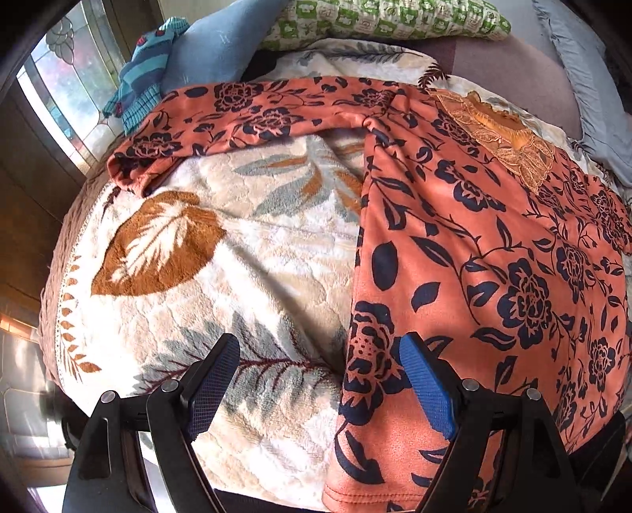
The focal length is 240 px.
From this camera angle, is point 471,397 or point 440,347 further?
point 440,347

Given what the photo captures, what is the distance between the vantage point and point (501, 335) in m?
0.131

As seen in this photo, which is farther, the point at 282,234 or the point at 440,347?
the point at 282,234

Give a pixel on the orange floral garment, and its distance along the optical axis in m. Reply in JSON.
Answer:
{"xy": [454, 257], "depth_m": 0.154}

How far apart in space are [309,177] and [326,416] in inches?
7.76

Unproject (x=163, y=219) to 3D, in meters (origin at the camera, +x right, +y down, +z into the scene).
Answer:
(-0.145, -0.045, 0.195)

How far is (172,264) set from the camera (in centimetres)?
18.0

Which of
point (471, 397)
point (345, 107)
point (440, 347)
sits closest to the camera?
point (471, 397)

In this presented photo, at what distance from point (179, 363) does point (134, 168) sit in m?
0.242

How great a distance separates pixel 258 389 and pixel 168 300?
0.327 ft

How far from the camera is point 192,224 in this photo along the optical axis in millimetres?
194

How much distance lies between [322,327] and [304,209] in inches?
3.85

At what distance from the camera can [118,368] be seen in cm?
14.5

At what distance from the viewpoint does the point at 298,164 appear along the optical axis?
225mm

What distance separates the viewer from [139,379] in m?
0.142

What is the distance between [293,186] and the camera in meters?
0.213

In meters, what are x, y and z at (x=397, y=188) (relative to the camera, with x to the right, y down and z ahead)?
(0.062, -0.061, 0.177)

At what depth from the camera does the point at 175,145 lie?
226 mm
